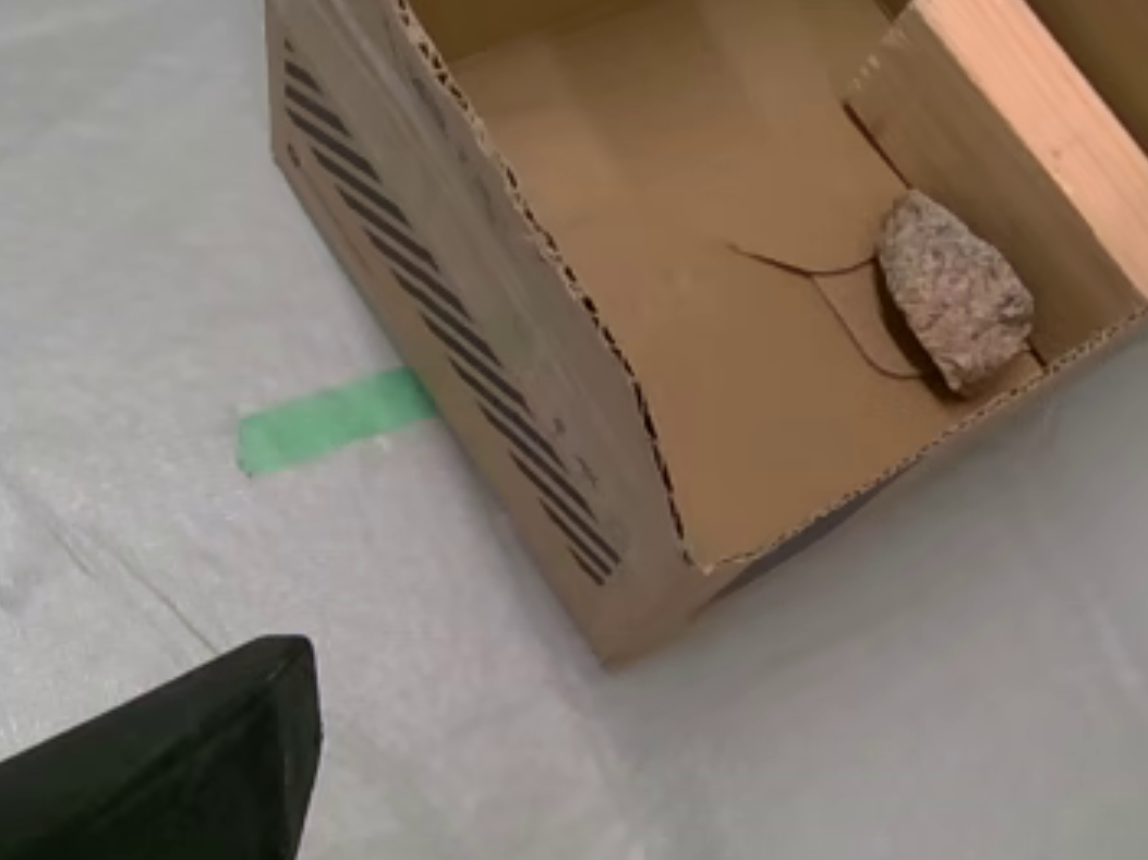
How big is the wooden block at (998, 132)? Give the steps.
True size ≈ 12.3 cm
Edge pixels: (904, 11), (1134, 308)
Size in the image = √((1134 - 904)² + (308 - 11)²) = 376 px
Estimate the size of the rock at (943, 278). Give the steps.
True size ≈ 6.6 cm
Edge pixels: (891, 209), (1005, 361)
Size in the image = √((1005 - 891)² + (361 - 209)²) = 190 px
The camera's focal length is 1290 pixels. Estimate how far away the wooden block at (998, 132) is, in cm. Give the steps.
Depth = focal length × true size / size in the image = 1290 × 12.3 / 376 = 42.2 cm
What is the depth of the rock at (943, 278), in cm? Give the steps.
Depth = focal length × true size / size in the image = 1290 × 6.6 / 190 = 44.8 cm
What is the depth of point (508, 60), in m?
0.445
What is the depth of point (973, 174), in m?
0.437
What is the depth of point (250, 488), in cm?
38.0
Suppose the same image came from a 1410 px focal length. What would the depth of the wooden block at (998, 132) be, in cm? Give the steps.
Depth = focal length × true size / size in the image = 1410 × 12.3 / 376 = 46.1 cm
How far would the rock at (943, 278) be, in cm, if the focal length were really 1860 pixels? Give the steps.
Depth = focal length × true size / size in the image = 1860 × 6.6 / 190 = 64.6 cm
